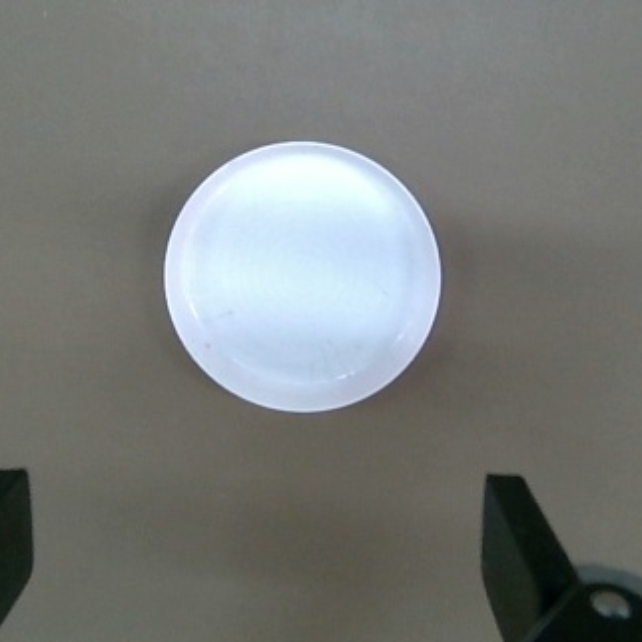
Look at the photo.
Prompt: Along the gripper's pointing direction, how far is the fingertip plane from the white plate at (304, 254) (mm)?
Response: Approx. 369 millimetres.

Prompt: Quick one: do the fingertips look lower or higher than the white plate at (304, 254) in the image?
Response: Lower.

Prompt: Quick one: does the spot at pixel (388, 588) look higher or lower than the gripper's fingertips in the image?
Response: Lower.

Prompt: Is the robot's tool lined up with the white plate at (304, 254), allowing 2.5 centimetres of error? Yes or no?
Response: yes

